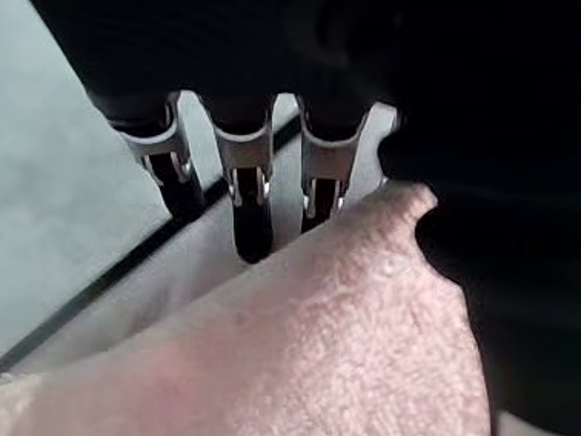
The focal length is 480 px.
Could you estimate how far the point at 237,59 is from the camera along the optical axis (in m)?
0.09

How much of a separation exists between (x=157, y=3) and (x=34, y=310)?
0.683 ft

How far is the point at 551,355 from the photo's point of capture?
62mm

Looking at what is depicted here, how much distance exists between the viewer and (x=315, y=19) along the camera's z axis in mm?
71

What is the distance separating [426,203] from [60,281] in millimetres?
187

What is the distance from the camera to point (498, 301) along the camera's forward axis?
2.56 inches

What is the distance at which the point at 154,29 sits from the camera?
3.28 inches

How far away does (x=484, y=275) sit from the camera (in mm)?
65

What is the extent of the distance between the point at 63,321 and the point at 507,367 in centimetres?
22.4

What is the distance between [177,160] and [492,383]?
0.343 ft

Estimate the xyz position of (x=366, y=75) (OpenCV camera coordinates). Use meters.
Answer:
(0.010, -0.019, 0.070)

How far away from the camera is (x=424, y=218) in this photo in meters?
0.07

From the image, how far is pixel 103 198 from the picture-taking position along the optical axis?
0.23 metres

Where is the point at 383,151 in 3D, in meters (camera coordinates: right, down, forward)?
(0.014, -0.009, 0.073)

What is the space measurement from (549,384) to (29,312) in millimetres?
241

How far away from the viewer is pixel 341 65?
0.07m

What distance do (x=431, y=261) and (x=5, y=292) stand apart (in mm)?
229

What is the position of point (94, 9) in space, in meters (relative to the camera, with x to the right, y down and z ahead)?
(-0.030, -0.031, 0.082)
